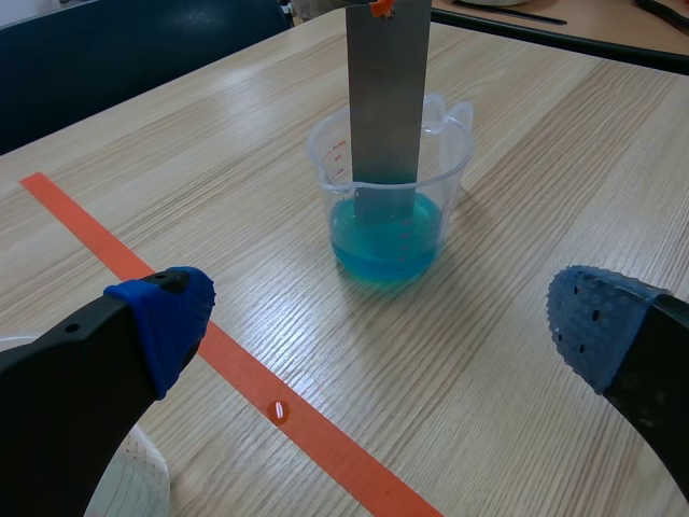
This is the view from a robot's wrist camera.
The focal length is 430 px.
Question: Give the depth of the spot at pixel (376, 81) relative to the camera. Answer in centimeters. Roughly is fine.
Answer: 20

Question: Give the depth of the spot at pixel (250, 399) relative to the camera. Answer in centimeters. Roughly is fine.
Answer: 23

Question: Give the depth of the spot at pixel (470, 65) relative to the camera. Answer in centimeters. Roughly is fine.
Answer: 49

